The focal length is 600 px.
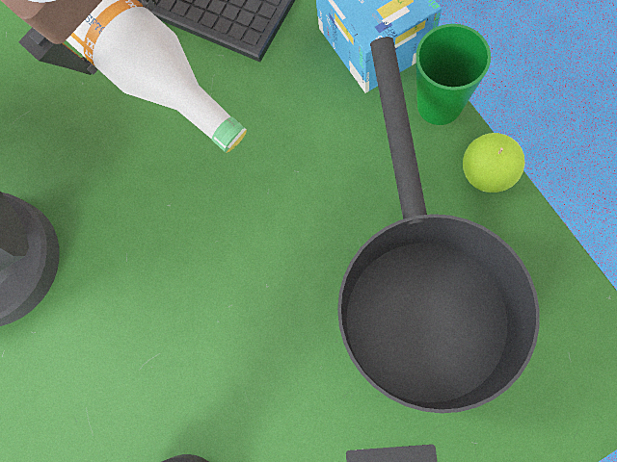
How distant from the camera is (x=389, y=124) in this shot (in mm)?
545

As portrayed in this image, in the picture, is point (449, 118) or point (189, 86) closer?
point (189, 86)

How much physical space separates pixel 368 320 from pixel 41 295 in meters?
0.345

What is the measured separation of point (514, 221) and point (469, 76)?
15.7cm

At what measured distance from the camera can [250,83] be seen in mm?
687

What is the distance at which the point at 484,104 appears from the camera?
1.338 m

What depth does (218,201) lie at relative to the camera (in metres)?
0.655

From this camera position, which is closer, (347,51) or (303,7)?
(347,51)

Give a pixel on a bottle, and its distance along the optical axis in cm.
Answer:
(150,65), 55.3 cm

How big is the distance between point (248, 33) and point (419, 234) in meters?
0.305

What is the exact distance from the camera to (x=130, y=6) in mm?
561

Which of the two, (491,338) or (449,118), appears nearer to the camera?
(491,338)

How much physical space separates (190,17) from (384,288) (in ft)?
1.253

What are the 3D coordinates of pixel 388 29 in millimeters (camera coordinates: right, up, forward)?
(79, 200, 593)

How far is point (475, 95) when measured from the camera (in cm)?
134.5

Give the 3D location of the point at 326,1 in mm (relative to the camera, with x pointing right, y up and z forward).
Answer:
(18, 234, 612)

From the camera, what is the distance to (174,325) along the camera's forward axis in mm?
626

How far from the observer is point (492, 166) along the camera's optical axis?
583 mm

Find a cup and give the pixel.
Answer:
(449, 66)

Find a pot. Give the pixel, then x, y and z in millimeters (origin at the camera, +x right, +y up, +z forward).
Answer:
(434, 291), at (127, -61, 607)
